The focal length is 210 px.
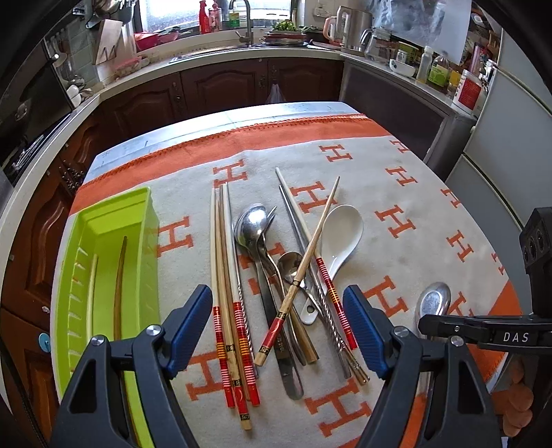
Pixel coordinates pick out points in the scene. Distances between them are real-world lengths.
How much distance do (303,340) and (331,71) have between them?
1.078 metres

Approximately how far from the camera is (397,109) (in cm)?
58.9

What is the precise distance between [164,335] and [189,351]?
15 millimetres

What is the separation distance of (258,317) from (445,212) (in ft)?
1.033

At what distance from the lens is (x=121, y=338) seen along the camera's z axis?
0.149 meters

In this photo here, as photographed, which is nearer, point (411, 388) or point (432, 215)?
point (411, 388)

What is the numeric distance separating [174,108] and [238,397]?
939 millimetres

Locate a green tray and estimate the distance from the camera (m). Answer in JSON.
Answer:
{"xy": [114, 220], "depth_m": 0.211}

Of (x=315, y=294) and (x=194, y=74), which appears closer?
(x=315, y=294)

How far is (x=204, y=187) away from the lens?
0.866 ft

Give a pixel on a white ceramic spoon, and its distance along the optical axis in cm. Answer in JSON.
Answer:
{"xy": [340, 234], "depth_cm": 20.8}

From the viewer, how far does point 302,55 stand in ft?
2.206

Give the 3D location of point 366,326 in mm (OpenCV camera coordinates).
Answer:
(40, 41, 81)

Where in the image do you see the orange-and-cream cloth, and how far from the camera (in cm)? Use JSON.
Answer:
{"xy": [414, 192], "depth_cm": 27.4}

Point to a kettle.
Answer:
(355, 31)

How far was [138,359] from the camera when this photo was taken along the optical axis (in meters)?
0.054

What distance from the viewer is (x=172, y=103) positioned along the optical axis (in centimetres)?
67.0

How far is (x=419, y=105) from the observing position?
48.8 centimetres

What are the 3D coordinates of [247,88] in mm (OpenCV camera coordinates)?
(-118, -622, 744)

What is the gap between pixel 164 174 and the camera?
281 millimetres

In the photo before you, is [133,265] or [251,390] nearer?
[251,390]
